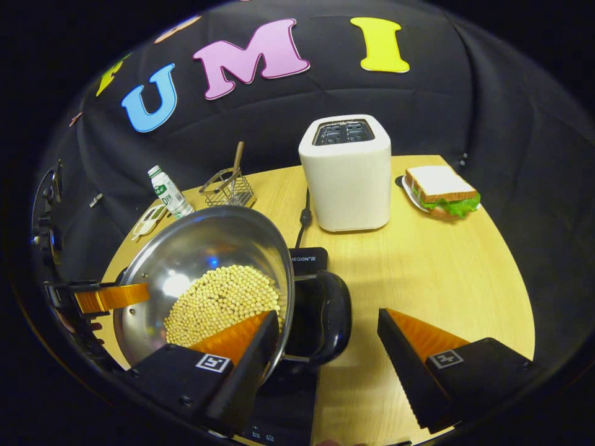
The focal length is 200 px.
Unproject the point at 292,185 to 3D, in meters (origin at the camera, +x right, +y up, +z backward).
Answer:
(-0.013, 0.107, -0.499)

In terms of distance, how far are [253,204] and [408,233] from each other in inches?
14.12

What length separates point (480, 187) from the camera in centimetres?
51.8

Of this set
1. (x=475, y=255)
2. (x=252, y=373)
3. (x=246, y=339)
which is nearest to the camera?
(x=252, y=373)

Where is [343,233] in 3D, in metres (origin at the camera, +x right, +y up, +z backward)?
(0.075, -0.019, -0.320)

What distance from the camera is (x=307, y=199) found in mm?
421

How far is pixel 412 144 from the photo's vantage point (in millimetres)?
578

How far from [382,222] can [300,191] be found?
0.233 meters

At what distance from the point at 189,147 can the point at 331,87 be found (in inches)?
22.97

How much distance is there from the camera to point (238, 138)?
25.38 inches

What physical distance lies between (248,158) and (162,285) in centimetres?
60.1

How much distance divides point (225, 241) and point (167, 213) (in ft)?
1.804

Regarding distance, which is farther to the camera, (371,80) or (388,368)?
(371,80)

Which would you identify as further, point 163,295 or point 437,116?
point 437,116

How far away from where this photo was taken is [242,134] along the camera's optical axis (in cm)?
63.0

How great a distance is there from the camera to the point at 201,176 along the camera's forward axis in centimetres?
77.5

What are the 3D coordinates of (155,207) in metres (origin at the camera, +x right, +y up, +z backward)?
(-0.587, 0.074, -0.670)

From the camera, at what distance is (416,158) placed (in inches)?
16.72

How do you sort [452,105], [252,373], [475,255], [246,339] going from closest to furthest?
[252,373]
[246,339]
[475,255]
[452,105]

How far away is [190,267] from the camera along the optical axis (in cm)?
25.9

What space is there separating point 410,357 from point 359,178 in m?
0.218

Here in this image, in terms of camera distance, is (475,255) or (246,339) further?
(475,255)

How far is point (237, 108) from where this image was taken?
21.85 inches
